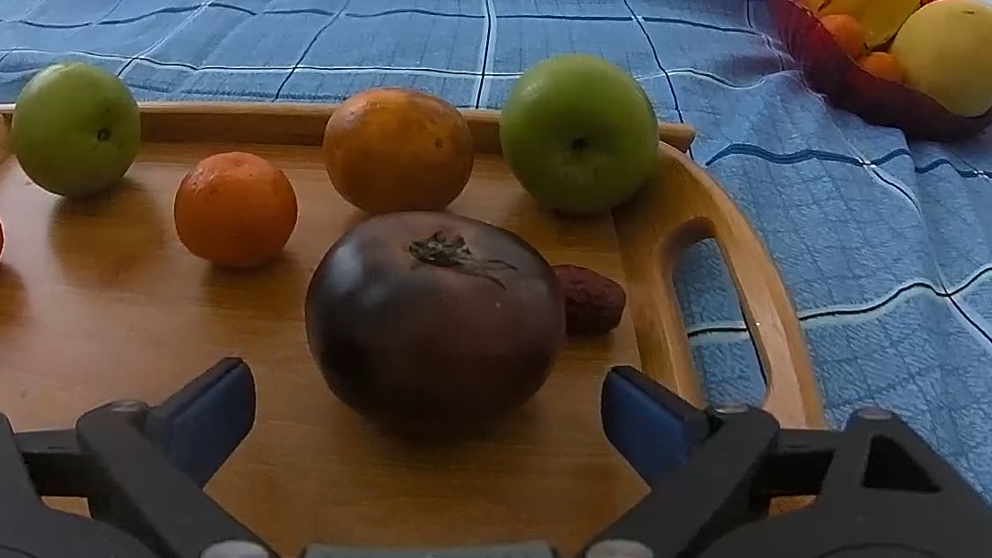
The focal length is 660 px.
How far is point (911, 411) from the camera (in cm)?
15.5
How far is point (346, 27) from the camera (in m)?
0.424
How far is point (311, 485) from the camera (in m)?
0.152
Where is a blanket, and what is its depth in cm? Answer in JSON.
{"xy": [925, 265], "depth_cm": 20.6}
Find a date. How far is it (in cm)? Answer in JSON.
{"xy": [591, 299], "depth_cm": 18.5}
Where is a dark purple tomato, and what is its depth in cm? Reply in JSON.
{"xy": [436, 324], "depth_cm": 14.3}
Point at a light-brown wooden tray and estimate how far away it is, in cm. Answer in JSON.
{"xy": [103, 319], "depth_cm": 19.8}
